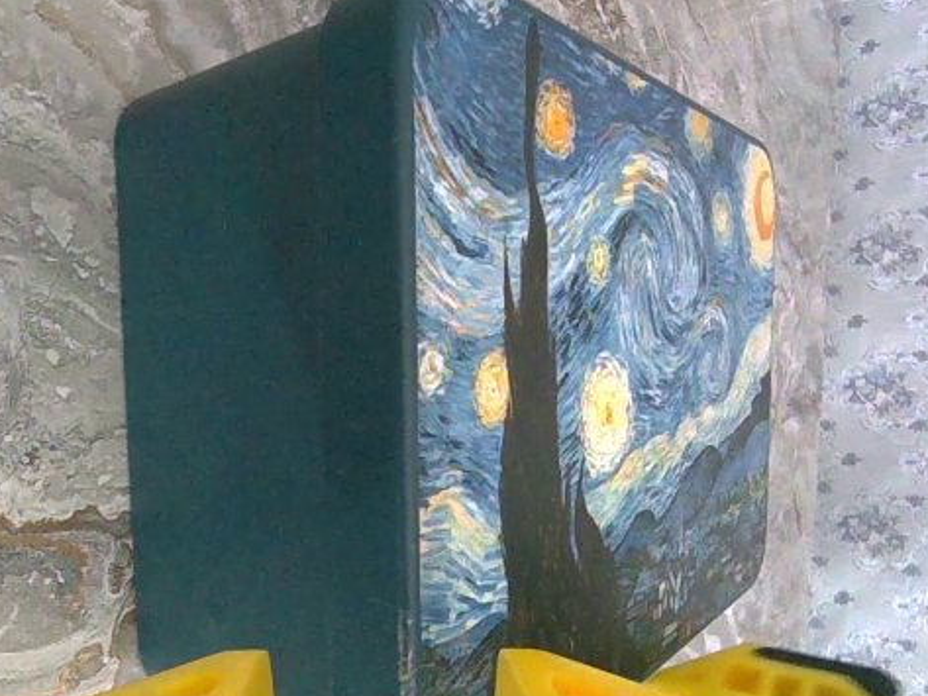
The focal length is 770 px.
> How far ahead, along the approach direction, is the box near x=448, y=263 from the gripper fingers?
3.4 centimetres
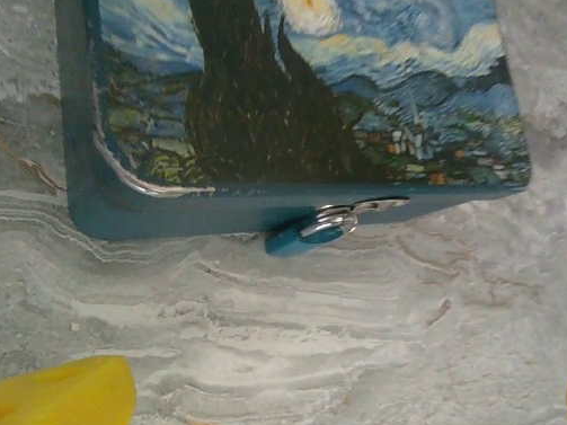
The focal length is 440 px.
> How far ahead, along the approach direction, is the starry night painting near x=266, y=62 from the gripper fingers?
5.8 centimetres
